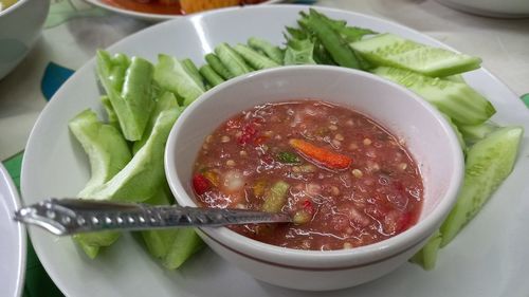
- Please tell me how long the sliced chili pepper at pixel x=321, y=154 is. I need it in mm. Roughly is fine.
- 28 millimeters
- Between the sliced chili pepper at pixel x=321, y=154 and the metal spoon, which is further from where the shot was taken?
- the sliced chili pepper
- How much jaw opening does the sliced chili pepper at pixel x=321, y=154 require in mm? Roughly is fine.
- 7 millimeters
